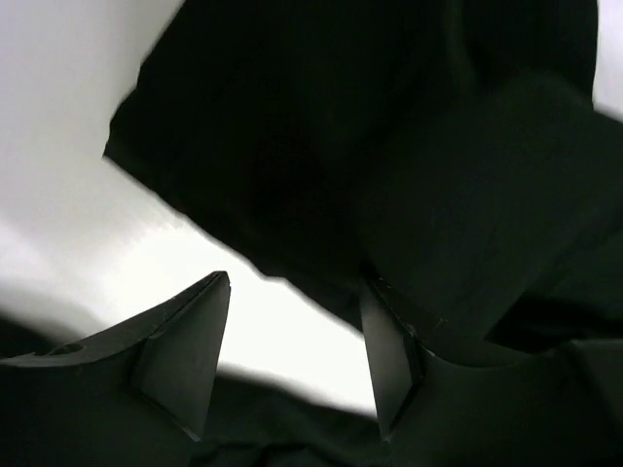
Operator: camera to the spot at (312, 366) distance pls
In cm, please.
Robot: 22.6 cm.
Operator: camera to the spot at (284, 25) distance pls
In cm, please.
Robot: 12.4 cm.
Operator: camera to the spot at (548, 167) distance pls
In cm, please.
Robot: 15.3 cm.
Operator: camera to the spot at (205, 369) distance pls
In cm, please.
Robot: 11.5 cm.
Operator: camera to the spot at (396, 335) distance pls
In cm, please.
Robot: 9.1 cm.
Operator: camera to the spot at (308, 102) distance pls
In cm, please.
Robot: 13.4 cm.
